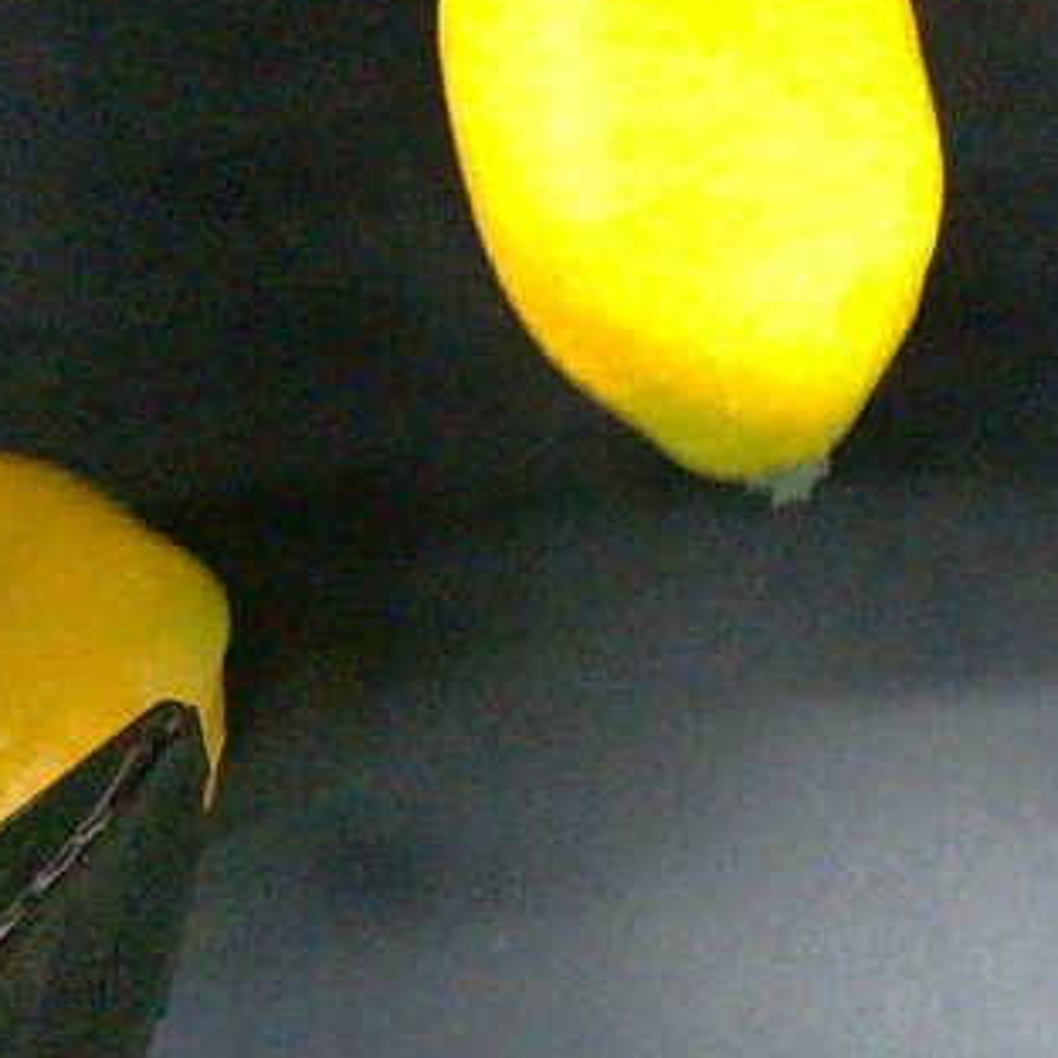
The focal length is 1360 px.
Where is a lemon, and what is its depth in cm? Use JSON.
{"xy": [693, 120], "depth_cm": 13.2}
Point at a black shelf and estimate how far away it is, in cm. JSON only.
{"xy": [567, 740], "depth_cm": 18.3}
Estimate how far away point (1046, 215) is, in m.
0.186
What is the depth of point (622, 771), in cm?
18.3
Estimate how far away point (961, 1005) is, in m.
0.182
